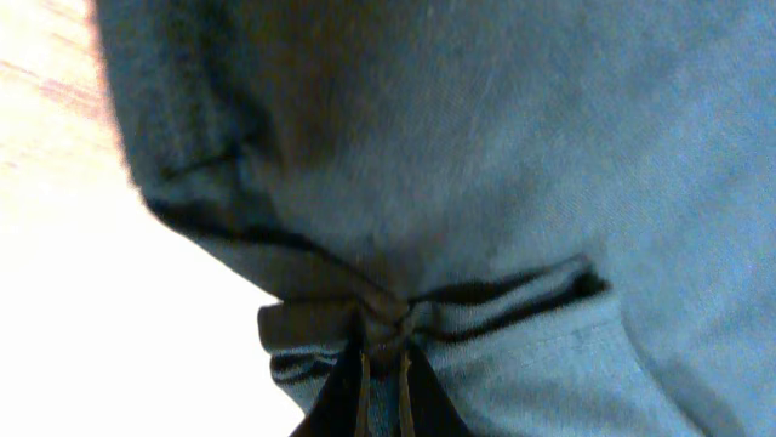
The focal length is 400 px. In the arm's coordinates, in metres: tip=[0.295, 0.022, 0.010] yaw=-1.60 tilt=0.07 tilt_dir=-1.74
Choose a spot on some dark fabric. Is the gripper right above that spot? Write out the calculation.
Dark fabric: pixel (438, 145)
Spot straight below the gripper: (384, 348)
Offset right in the image ≈ 0.013 m
Offset up in the image ≈ 0.046 m
Image right, in the arm's axes = (cos(yaw), sin(yaw)) = (cos(-1.60), sin(-1.60)) = (-0.029, -1.000)
Image up, in the arm's axes = (-sin(yaw), cos(yaw)) = (1.000, -0.029)
Move = offset right × image right + offset up × image up = 0.013 × (-0.029, -1.000) + 0.046 × (1.000, -0.029) = (0.046, -0.014) m
New position = tip + move = (0.295, 0.022) + (0.046, -0.014) = (0.341, 0.008) m
Length of the move = √(0.046² + (-0.014)²) = 0.048 m
Lined up (within 0.02 m)? 0.048 ≥ 0.02, so no
